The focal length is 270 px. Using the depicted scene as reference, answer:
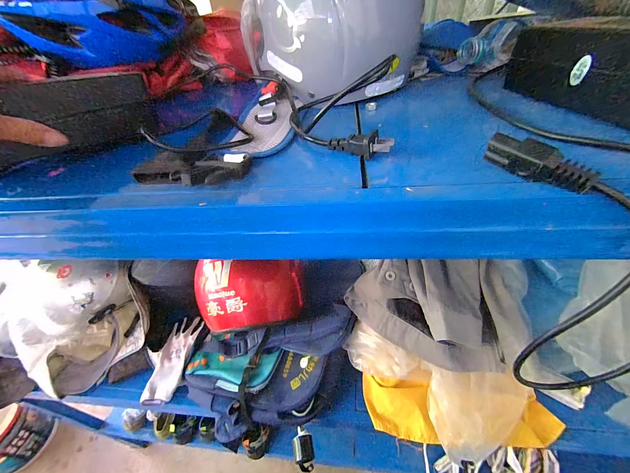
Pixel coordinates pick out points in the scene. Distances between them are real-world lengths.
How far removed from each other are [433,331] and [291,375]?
306 mm

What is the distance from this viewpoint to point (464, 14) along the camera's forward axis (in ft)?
3.494

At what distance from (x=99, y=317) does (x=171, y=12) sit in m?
0.700

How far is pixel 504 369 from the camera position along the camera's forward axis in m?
0.482

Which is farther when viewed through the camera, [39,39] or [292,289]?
[292,289]

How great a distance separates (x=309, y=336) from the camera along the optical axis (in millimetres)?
572

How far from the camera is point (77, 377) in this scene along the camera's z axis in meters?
0.621

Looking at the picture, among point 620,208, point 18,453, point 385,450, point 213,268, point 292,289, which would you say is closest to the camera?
point 620,208

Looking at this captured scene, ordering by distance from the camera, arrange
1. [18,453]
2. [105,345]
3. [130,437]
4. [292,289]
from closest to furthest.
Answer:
[292,289] < [105,345] < [130,437] < [18,453]

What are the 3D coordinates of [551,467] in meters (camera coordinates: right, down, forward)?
(0.625, 0.612, 0.708)

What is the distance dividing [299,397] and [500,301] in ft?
1.380

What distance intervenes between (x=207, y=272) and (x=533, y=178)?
509mm

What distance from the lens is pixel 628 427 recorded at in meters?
0.478

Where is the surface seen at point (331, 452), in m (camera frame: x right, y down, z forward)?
(0.050, 0.664, 0.824)

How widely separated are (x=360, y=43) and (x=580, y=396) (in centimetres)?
70.2

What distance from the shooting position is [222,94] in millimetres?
528

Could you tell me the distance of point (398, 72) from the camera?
1.171ft

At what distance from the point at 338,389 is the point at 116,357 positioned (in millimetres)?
648

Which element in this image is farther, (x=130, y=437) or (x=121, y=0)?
(x=130, y=437)

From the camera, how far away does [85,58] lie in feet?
1.135

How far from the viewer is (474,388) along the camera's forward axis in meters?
0.493

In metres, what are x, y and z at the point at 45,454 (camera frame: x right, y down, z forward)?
(-1.169, 0.946, 1.162)
